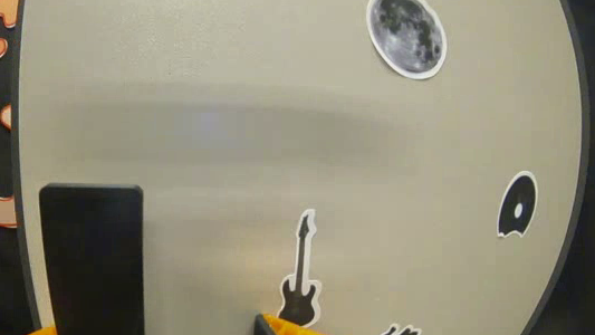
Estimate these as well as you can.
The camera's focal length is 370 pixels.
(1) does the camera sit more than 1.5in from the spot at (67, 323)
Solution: Yes.
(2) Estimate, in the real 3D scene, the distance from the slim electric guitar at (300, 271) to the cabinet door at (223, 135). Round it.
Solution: Approximately 3in.
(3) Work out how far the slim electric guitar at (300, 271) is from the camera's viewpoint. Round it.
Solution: Approximately 6in.
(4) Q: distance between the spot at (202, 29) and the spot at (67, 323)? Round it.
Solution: Approximately 5in.
